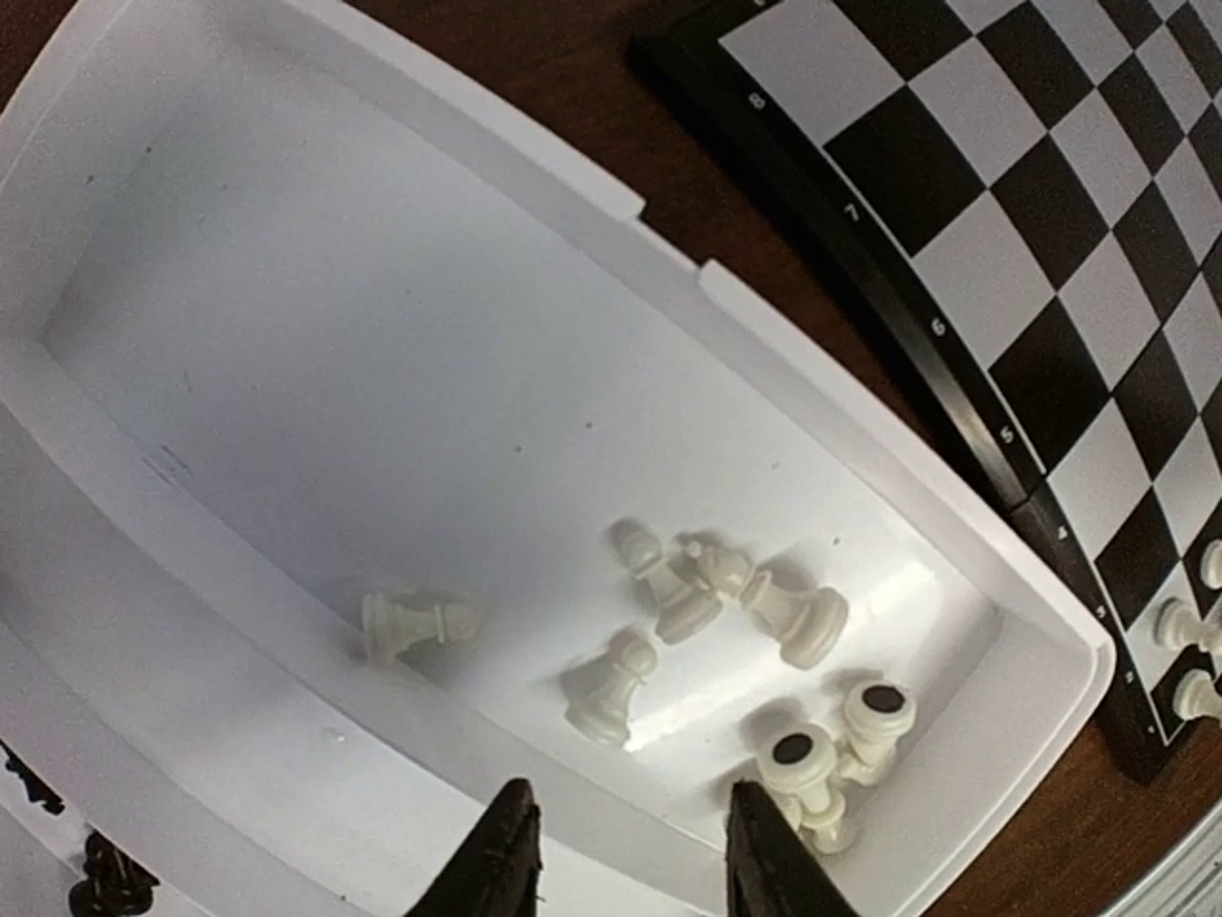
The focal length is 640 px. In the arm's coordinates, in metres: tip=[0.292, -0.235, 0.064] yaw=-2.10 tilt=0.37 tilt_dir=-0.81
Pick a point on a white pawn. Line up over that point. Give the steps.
White pawn: at (600, 715)
Spot straight below the gripper: (614, 706)
Offset right in the picture ≈ -0.003 m
Offset up in the picture ≈ -0.002 m
Picture right, in the arm's axes = (cos(yaw), sin(yaw)) = (cos(-2.10), sin(-2.10)) = (-0.505, -0.863)
Picture up, in the arm's axes = (-sin(yaw), cos(yaw)) = (0.863, -0.505)
Move = offset right × picture right + offset up × picture up = -0.003 × (-0.505, -0.863) + (-0.002) × (0.863, -0.505) = (0.000, 0.004) m
New position = tip + move = (0.292, -0.235) + (0.000, 0.004) = (0.292, -0.231) m
Length of the move = √(0.000² + 0.004²) = 0.004 m
Lined up before the move (within 0.02 m)? 0.004 < 0.02, so yes
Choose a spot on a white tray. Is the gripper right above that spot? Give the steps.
White tray: at (346, 339)
Spot straight below the gripper: (614, 706)
Offset right in the picture ≈ -0.059 m
Offset up in the picture ≈ 0.079 m
Picture right, in the arm's axes = (cos(yaw), sin(yaw)) = (cos(-2.10), sin(-2.10)) = (-0.505, -0.863)
Picture up, in the arm's axes = (-sin(yaw), cos(yaw)) = (0.863, -0.505)
Move = offset right × picture right + offset up × picture up = -0.059 × (-0.505, -0.863) + 0.079 × (0.863, -0.505) = (0.098, 0.011) m
New position = tip + move = (0.292, -0.235) + (0.098, 0.011) = (0.390, -0.224) m
Length of the move = √(0.098² + 0.011²) = 0.099 m
Lined up (within 0.02 m)? 0.099 ≥ 0.02, so no
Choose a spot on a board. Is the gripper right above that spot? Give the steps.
Board: at (995, 170)
Spot straight below the gripper: (614, 706)
Offset right in the picture ≈ 0.092 m
Offset up in the picture ≈ 0.124 m
Picture right, in the arm's axes = (cos(yaw), sin(yaw)) = (cos(-2.10), sin(-2.10)) = (-0.505, -0.863)
Picture up, in the arm's axes = (-sin(yaw), cos(yaw)) = (0.863, -0.505)
Move = offset right × picture right + offset up × picture up = 0.092 × (-0.505, -0.863) + 0.124 × (0.863, -0.505) = (0.061, -0.142) m
New position = tip + move = (0.292, -0.235) + (0.061, -0.142) = (0.353, -0.377) m
Length of the move = √(0.061² + (-0.142)²) = 0.155 m
Lined up (within 0.02 m)? 0.155 ≥ 0.02, so no
